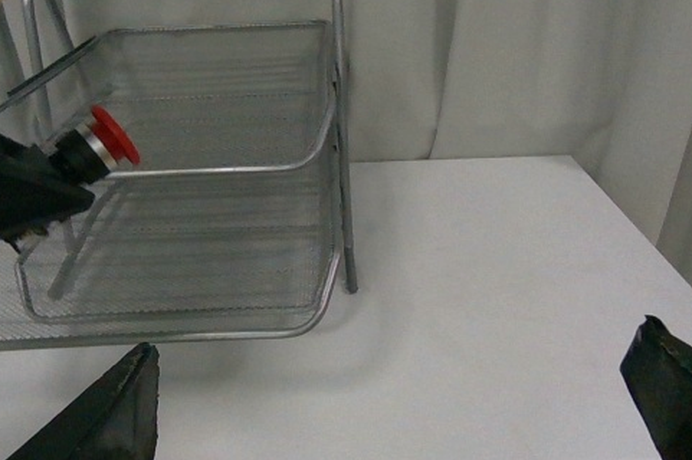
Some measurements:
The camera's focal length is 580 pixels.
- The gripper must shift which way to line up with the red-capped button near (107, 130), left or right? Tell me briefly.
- I'm going with left.
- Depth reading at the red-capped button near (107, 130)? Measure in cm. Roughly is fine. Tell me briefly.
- It's roughly 30 cm from the lens.
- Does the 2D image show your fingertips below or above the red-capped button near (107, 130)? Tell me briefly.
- In the 2D image, the fingertips are below the red-capped button near (107, 130).
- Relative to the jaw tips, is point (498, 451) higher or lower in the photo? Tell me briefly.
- Point (498, 451) is lower in the photo.
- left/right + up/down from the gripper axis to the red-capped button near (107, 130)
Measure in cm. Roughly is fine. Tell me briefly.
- The gripper should go 12 cm left and 4 cm down.
